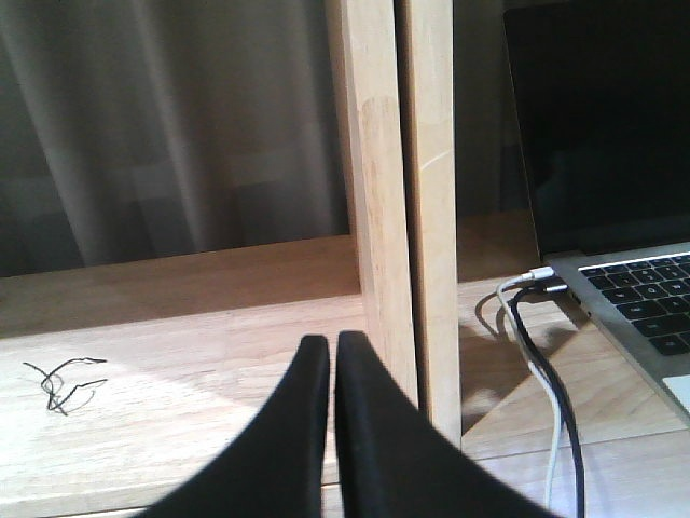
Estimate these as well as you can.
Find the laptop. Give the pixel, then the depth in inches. (x=636, y=291), 16 inches
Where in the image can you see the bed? I don't see the bed anywhere in the frame.
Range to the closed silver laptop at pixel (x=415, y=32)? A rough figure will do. The camera can't see the closed silver laptop from here.
